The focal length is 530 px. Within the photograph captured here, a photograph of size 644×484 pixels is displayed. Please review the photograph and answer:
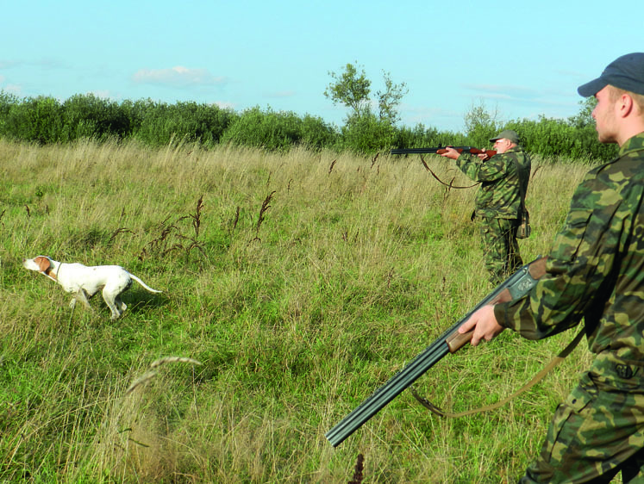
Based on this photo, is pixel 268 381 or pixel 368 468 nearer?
pixel 368 468

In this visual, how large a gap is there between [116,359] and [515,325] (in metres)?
2.95

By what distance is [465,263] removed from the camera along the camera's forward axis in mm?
6605

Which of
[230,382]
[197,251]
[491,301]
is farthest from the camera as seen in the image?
[197,251]

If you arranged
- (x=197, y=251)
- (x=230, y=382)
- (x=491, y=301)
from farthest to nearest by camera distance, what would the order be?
(x=197, y=251) > (x=230, y=382) > (x=491, y=301)

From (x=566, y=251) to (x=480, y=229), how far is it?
479 cm

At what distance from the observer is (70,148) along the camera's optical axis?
12.3 meters

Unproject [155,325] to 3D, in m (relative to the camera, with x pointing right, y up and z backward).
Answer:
(-1.41, -0.71, -4.50)

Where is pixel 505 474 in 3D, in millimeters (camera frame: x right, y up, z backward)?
(973, -1232, -2814)

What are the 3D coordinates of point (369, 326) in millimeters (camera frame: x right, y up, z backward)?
(399, -714, -4465)

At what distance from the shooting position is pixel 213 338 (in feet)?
14.0

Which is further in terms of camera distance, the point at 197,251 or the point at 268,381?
the point at 197,251

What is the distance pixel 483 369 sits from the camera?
156 inches

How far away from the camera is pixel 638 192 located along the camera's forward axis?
171cm

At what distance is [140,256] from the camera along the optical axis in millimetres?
5586

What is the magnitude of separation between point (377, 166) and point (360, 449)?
9.44 m

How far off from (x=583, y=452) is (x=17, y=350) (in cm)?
347

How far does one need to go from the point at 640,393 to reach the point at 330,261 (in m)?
3.65

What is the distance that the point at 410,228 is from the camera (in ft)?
25.6

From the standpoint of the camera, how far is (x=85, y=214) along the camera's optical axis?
672 centimetres

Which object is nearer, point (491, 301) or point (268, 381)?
point (491, 301)

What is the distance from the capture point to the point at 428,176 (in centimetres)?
1106

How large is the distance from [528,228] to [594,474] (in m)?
4.86
